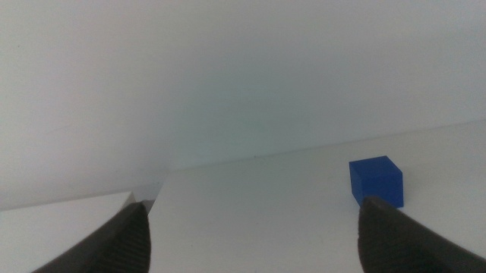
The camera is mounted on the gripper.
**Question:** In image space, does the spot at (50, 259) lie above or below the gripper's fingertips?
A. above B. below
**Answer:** B.

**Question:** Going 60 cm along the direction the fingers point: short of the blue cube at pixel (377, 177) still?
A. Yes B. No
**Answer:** B.

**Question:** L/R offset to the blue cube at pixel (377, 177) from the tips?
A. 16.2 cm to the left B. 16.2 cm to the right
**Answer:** B.

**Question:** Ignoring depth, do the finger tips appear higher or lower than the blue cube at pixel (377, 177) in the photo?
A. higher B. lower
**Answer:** B.

